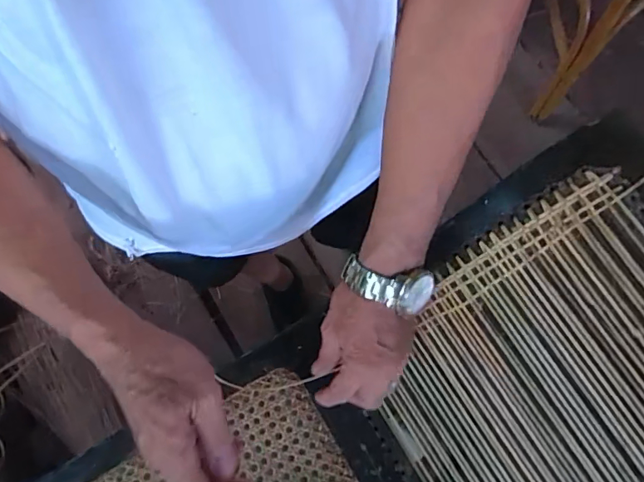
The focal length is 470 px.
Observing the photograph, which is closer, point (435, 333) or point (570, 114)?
point (435, 333)

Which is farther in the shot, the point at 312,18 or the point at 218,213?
the point at 218,213

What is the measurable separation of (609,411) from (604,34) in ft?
3.567

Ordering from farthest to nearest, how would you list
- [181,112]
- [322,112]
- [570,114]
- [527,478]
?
[570,114] → [527,478] → [322,112] → [181,112]

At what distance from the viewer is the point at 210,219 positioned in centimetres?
36.8

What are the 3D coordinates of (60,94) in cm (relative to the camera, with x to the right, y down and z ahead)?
(-13.0, -7.2, 22.8)

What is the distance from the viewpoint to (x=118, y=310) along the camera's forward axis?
0.315 m

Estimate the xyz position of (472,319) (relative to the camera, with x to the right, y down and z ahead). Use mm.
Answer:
(146, 79, 469)

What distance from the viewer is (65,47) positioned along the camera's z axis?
202 mm

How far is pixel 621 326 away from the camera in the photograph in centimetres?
41.4

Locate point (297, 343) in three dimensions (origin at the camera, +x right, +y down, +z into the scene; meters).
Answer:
(-0.028, 0.113, 0.503)

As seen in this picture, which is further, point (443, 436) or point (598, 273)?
point (443, 436)

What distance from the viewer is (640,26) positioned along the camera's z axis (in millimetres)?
1587

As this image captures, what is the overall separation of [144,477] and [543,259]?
0.439m

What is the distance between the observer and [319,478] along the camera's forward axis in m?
0.458

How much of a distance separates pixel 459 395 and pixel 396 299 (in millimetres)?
147

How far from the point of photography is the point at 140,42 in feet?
0.696

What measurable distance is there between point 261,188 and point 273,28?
12.4cm

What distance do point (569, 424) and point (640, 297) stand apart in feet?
0.416

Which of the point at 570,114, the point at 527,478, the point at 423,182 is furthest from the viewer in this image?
the point at 570,114

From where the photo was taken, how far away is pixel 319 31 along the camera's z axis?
0.887 feet

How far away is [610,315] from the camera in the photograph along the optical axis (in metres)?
0.418

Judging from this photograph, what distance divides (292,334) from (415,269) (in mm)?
173
